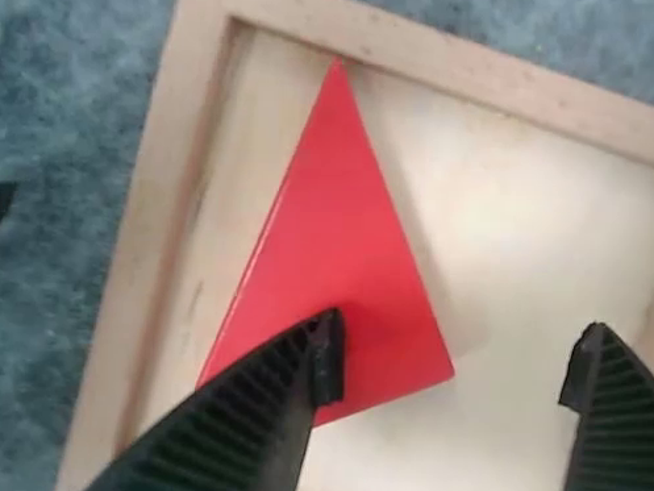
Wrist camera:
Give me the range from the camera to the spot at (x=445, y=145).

About 12.5 cm.

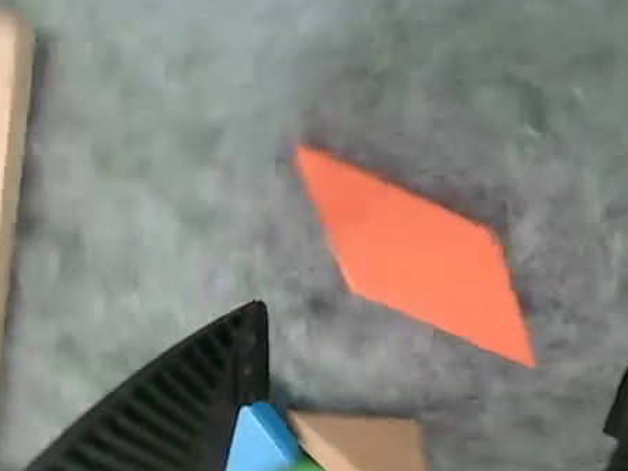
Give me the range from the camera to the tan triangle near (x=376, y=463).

About 16.1 cm.

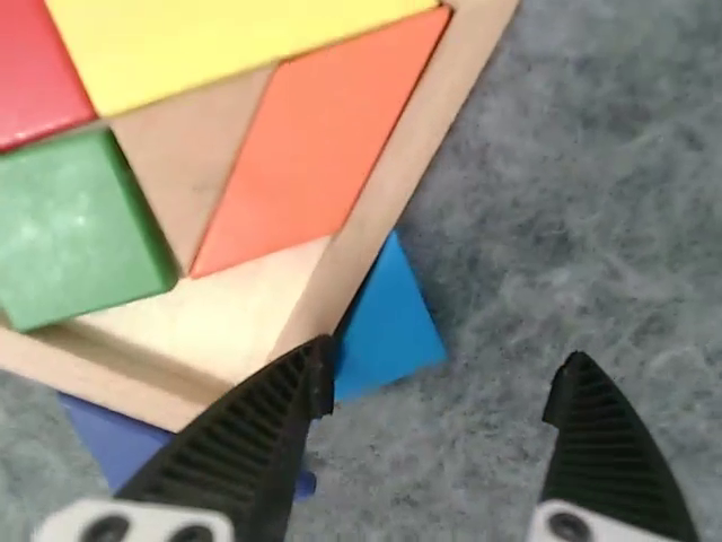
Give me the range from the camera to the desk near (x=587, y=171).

About 11.9 cm.

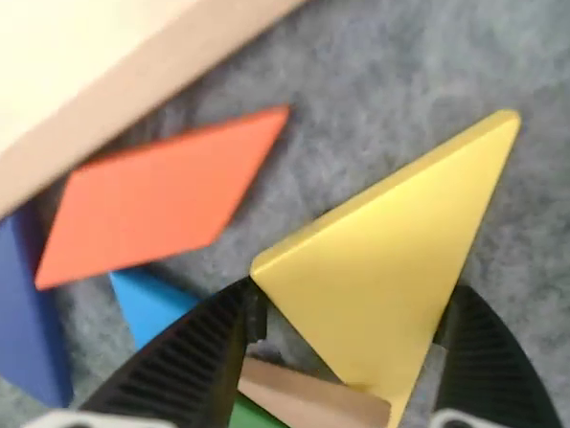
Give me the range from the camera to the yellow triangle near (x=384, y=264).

About 11.1 cm.

